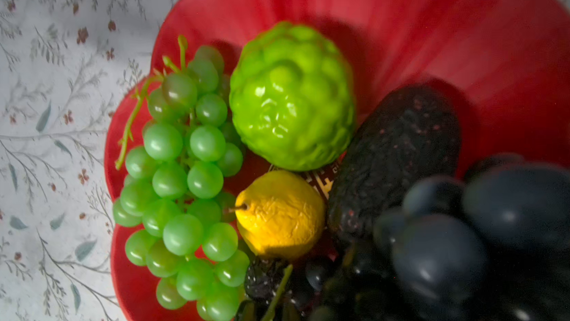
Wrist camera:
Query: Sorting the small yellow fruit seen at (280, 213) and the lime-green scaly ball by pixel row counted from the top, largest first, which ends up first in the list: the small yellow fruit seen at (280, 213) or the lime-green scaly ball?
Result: the small yellow fruit
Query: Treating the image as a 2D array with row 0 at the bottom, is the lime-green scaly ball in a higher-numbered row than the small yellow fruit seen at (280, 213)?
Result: yes
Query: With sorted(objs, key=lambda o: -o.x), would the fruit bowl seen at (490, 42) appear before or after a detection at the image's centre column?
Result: before
